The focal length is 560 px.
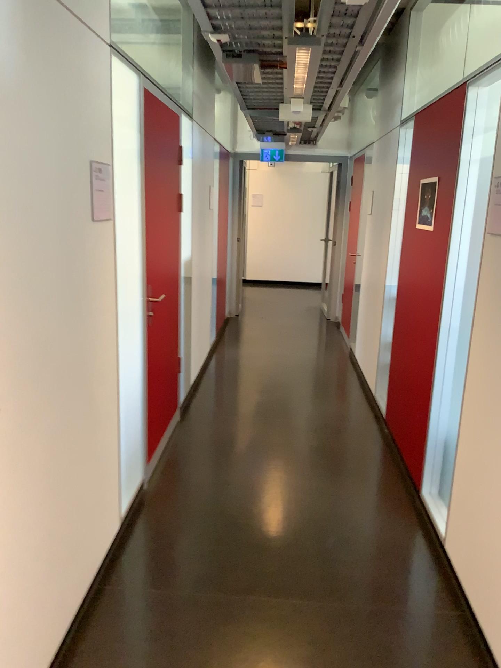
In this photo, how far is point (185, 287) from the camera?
13.0ft

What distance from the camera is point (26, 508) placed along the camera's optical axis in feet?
5.13

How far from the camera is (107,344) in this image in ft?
7.43

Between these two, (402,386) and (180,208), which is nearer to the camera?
(402,386)

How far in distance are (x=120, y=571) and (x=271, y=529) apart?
757 mm

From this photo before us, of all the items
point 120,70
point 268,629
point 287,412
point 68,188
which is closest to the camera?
point 68,188

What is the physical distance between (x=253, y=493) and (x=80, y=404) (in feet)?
4.68

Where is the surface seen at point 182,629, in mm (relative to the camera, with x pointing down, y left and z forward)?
(1145, 253, 2104)

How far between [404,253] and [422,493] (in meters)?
1.50

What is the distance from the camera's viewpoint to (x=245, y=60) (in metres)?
2.96

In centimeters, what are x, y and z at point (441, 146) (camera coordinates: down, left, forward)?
(-96, -102, 295)

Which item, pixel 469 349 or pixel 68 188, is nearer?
pixel 68 188

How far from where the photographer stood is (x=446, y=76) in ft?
12.4

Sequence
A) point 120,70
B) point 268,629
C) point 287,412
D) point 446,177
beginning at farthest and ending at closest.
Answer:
1. point 287,412
2. point 446,177
3. point 120,70
4. point 268,629

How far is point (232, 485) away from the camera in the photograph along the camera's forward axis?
317cm

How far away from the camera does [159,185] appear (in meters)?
3.18

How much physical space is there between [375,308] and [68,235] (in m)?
3.40

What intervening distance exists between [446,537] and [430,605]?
31 cm

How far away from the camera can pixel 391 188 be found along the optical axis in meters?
4.33

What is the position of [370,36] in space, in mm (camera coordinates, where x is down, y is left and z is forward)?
(-1374, -573, 2631)

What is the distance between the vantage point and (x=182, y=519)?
2820 millimetres

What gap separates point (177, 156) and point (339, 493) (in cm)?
232

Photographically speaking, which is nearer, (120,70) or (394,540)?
(120,70)
